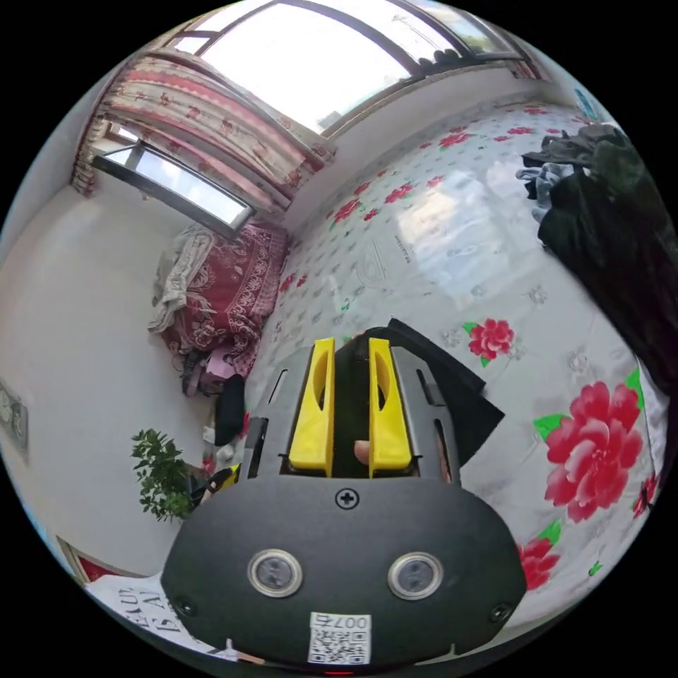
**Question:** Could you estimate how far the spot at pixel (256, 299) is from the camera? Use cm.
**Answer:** 94.0 centimetres

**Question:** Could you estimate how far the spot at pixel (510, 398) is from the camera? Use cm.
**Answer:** 21.1 centimetres

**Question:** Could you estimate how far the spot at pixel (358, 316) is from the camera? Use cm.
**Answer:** 50.4 centimetres

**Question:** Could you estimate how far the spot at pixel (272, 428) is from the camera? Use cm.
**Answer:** 7.0 centimetres

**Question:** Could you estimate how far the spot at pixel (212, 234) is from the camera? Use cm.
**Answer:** 88.2 centimetres

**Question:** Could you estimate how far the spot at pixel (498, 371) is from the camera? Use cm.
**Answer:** 23.7 centimetres

